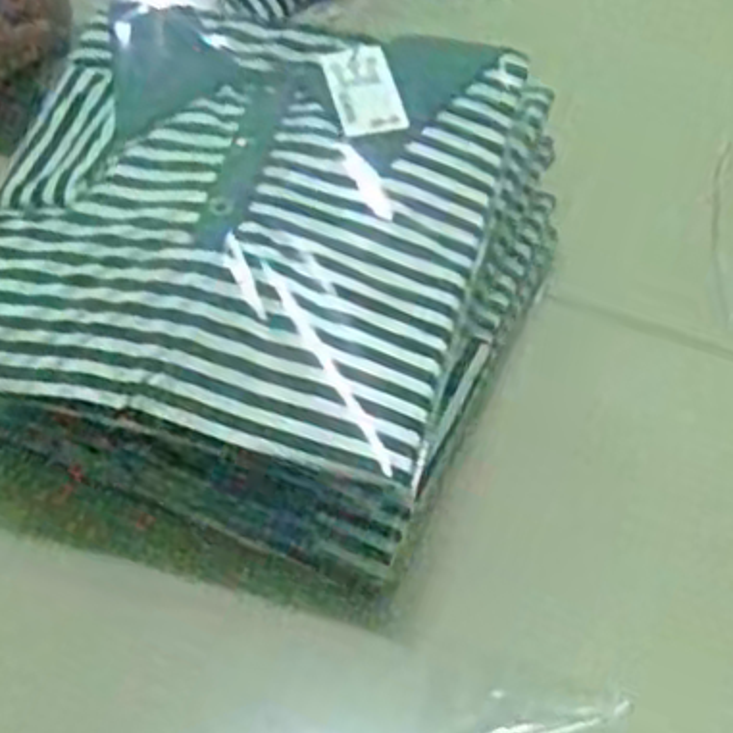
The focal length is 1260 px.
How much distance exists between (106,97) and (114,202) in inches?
3.19

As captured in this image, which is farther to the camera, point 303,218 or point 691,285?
point 691,285

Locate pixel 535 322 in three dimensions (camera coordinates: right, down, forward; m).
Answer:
(0.103, -0.027, 0.783)

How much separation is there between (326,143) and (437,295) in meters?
0.11

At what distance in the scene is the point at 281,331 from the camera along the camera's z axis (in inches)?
24.75

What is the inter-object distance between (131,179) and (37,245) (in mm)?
62

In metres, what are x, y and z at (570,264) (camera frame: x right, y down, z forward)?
(0.129, -0.065, 0.810)

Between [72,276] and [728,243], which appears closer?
[72,276]

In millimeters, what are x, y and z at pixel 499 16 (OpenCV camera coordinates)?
(99, -263, 957)

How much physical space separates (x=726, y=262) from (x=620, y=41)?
0.22m

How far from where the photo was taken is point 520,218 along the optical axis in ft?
2.40

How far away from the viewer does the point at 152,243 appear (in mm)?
652

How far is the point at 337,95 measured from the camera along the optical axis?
687 millimetres

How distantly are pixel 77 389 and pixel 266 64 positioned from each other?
22.1cm

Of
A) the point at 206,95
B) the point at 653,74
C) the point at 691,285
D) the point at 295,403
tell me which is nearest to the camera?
the point at 295,403

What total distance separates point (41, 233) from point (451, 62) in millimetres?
245

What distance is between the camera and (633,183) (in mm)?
845

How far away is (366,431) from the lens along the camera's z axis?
1.962 ft

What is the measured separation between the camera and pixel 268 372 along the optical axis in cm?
61.5

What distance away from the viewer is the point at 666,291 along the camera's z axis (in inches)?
31.71

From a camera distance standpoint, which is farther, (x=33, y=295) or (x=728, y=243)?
(x=728, y=243)

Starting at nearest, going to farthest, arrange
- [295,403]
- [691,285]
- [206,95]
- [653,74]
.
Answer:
[295,403] < [206,95] < [691,285] < [653,74]

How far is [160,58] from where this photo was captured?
2.354 ft
